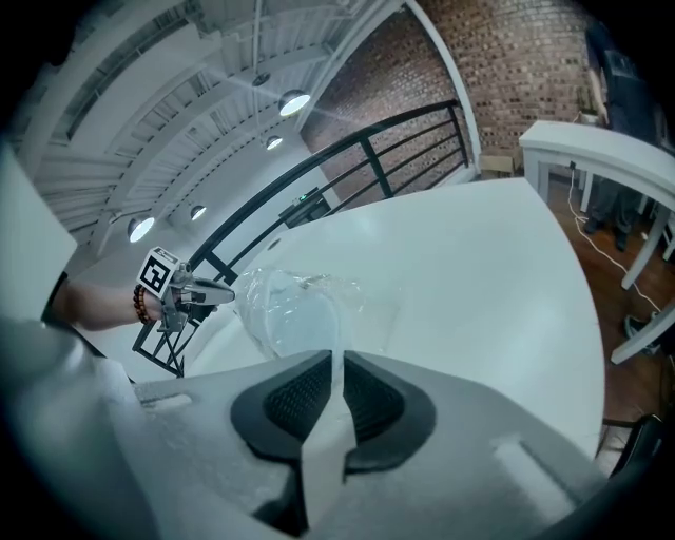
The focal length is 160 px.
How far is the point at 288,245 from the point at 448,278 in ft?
1.452

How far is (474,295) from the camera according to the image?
11.5cm

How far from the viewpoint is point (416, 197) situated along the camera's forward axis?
0.906ft

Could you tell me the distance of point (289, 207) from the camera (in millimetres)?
5681

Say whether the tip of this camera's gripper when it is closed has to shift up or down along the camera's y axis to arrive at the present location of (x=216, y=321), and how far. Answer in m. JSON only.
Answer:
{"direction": "down", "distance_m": 0.094}

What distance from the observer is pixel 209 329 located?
1.249 feet

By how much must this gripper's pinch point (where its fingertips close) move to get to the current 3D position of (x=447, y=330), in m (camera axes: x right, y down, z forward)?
(0.095, -0.005, 0.004)

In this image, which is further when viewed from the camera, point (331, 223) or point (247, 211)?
point (247, 211)

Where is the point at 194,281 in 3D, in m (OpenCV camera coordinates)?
(-0.310, 0.022, 0.273)

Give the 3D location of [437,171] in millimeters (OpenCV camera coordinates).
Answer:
(1597, -1624, 2107)

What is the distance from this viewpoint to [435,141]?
5.832ft

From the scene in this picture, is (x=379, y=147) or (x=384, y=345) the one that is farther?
(x=379, y=147)

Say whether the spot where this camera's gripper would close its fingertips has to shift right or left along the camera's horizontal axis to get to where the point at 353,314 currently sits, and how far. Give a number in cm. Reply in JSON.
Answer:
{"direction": "right", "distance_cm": 2.3}

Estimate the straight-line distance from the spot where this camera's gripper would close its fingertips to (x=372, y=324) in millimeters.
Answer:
62

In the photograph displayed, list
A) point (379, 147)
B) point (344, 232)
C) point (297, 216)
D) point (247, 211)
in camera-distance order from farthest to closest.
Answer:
point (297, 216) > point (379, 147) > point (247, 211) > point (344, 232)

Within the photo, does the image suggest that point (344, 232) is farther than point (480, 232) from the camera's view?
Yes

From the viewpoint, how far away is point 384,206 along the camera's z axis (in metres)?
0.319

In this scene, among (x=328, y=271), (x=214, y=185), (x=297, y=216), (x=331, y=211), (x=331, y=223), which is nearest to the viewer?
(x=328, y=271)

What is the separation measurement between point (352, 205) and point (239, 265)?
4120mm

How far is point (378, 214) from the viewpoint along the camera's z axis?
30.9 cm

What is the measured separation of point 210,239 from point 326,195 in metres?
5.974

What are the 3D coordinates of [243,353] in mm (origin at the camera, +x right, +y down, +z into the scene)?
(-162, 140, 227)

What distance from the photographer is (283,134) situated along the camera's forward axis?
14.691 ft

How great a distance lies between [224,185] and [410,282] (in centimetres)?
635.0

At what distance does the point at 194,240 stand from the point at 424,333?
21.897 feet

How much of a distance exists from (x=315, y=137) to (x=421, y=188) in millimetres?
3896

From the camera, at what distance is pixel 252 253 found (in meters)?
4.810
